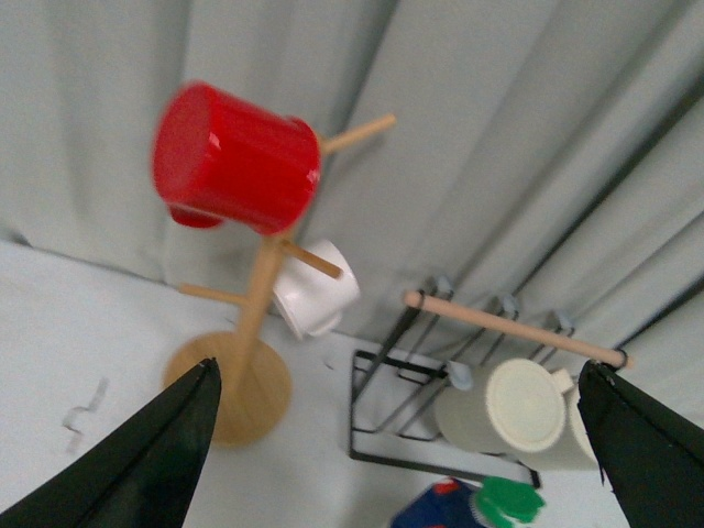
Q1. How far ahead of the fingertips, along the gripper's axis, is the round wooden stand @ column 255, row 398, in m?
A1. Looks like 0.235 m.

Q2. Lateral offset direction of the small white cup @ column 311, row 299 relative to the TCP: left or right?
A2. Left, that's it.

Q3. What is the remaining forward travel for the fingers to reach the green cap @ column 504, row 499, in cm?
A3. About 6.0 cm along the axis.

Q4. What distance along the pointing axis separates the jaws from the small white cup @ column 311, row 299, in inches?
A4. Around 8.8 in to go.

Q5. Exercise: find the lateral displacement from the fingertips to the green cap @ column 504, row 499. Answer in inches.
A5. 2.8 in right to line up with the green cap @ column 504, row 499.

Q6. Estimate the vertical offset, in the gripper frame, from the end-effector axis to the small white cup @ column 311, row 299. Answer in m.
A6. In the tool frame, the vertical correction needed to align with the small white cup @ column 311, row 299 is 0.132 m down.

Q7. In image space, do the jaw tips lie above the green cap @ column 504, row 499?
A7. Yes.

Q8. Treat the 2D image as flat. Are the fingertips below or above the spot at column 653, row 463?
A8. In the 2D image, the fingertips are above the spot at column 653, row 463.

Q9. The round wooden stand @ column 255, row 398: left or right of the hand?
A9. I'd say left.

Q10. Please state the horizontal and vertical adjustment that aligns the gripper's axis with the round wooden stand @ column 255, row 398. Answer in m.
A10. To line the gripper up with the round wooden stand @ column 255, row 398 in its own frame, it should move 0.103 m left and 0.257 m down.

